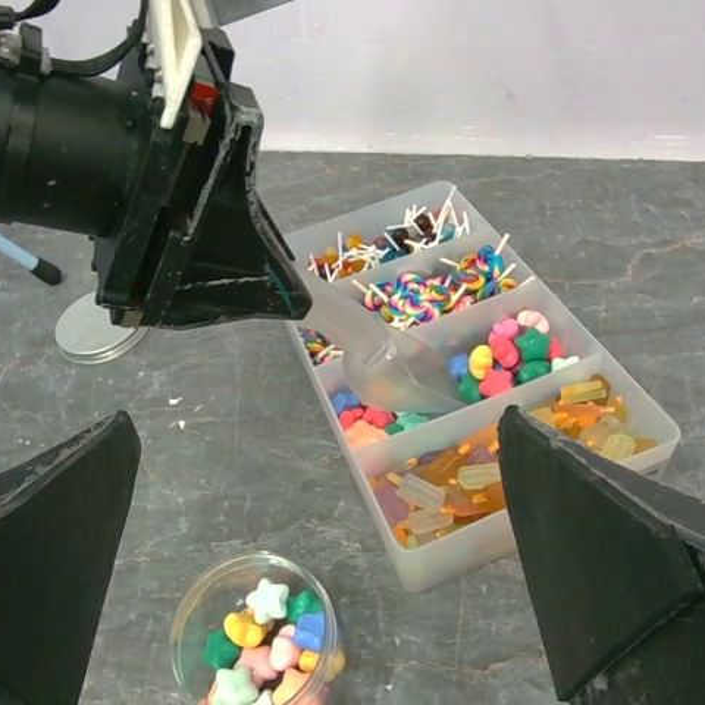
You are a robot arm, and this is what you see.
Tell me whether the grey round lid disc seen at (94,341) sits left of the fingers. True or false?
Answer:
true
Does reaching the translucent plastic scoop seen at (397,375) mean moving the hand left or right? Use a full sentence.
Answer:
To line up with the translucent plastic scoop seen at (397,375), the gripper must shift right.
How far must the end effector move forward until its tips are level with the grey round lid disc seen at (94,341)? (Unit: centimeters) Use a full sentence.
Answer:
The fingertips would come level with the grey round lid disc seen at (94,341) after a forward move of 26.8 centimeters.
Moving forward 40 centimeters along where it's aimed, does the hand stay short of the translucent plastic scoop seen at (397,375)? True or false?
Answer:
false
